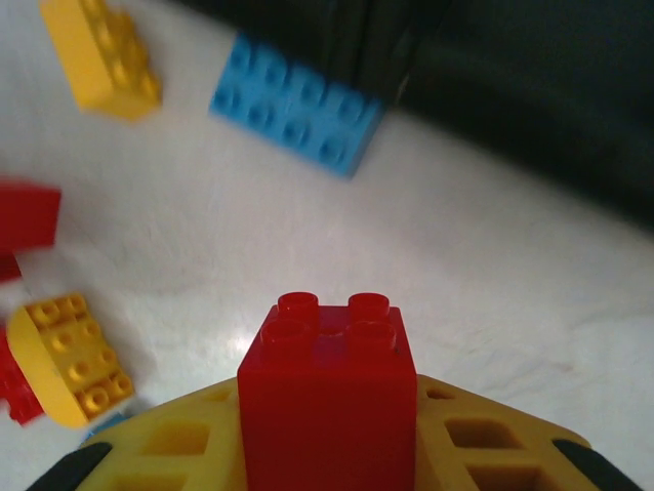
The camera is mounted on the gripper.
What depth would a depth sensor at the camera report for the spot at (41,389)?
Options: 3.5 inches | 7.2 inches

7.2 inches

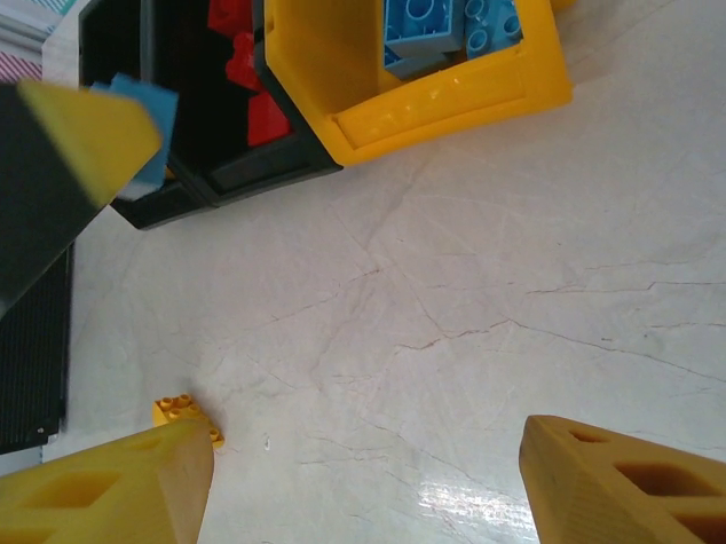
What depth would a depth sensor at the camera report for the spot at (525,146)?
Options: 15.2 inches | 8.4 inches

8.4 inches

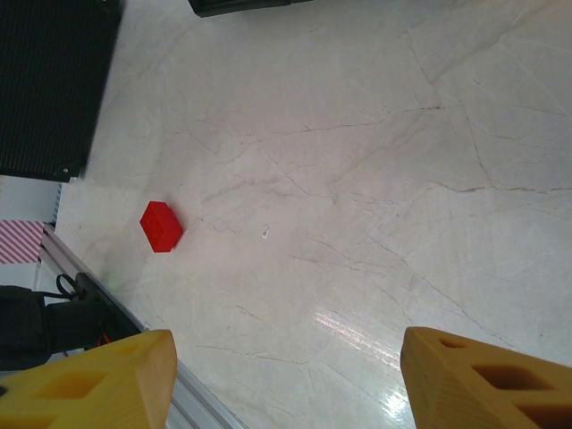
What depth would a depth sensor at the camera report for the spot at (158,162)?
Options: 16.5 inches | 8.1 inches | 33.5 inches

16.5 inches

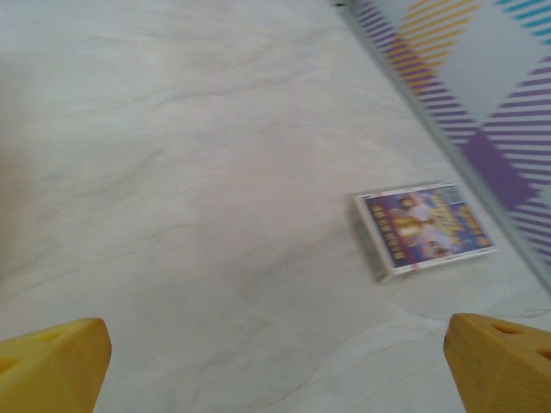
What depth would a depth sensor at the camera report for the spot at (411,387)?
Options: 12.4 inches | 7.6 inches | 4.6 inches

7.6 inches

